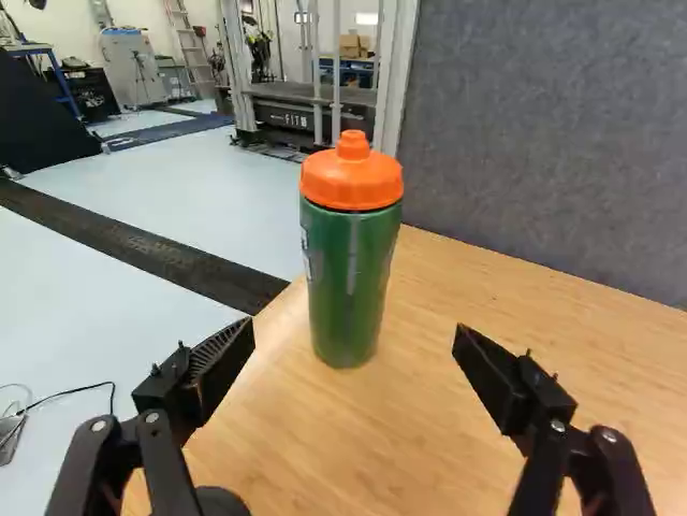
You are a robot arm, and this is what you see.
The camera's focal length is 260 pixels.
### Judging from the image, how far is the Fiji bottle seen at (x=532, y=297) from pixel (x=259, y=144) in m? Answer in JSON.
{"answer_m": null}

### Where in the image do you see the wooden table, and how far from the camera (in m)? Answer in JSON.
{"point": [429, 430], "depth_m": 0.24}

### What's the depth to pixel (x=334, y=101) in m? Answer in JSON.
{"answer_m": 2.18}

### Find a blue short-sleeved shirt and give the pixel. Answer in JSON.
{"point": null}

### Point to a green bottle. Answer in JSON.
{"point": [350, 280]}

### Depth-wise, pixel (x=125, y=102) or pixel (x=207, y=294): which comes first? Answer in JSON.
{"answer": "pixel (x=207, y=294)"}

